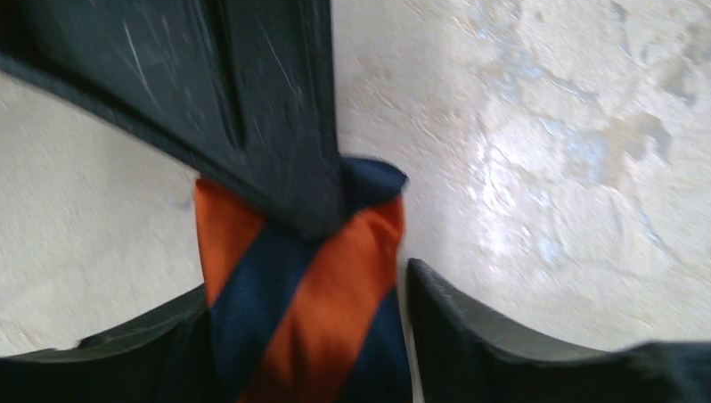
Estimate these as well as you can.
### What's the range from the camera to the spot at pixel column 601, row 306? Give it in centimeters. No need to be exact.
About 16 centimeters.

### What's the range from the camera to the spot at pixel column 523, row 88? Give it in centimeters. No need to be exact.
About 17 centimeters.

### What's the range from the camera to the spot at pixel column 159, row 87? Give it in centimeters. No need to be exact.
About 8 centimeters.

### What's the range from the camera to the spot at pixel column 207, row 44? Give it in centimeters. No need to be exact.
About 8 centimeters.

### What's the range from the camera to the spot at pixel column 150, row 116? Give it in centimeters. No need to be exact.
About 8 centimeters.

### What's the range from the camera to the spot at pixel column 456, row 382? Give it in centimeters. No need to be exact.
About 8 centimeters.

